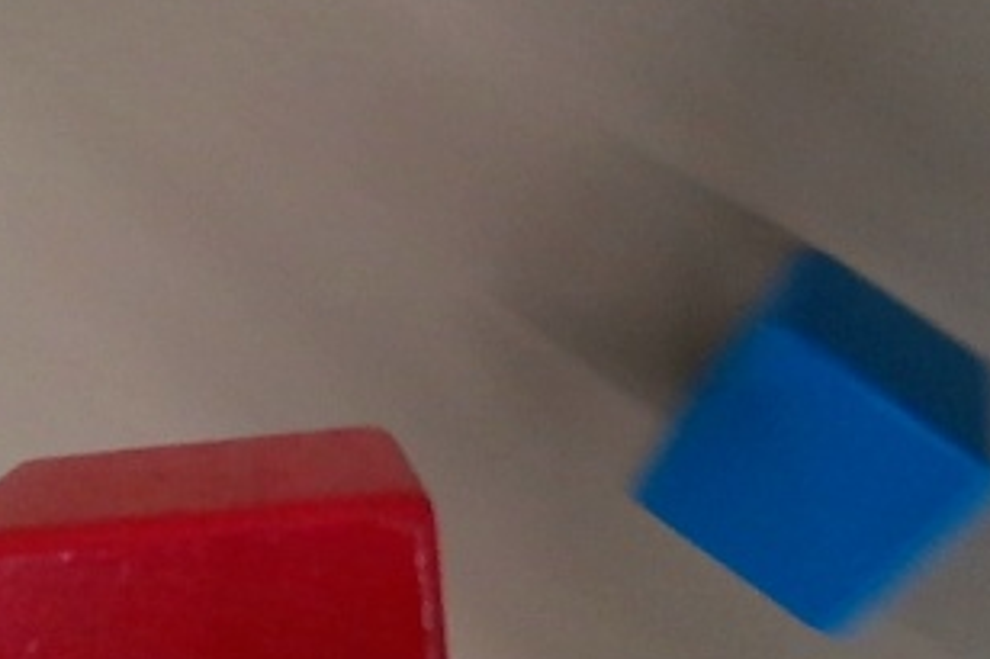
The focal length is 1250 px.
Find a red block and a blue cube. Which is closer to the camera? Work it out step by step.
Red block: pixel (181, 644), depth ≈ 11.9 cm
Blue cube: pixel (824, 464), depth ≈ 23.2 cm
Depths: 11.9 < 23.2
Closer to the camera: red block
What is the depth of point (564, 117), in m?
0.278
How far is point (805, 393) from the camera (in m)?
0.229
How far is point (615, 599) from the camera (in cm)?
32.1
